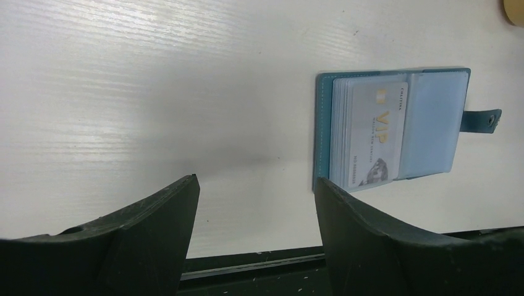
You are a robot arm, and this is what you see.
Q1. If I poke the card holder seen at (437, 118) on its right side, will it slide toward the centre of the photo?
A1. yes

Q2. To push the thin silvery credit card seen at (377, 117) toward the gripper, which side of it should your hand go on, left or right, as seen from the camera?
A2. right

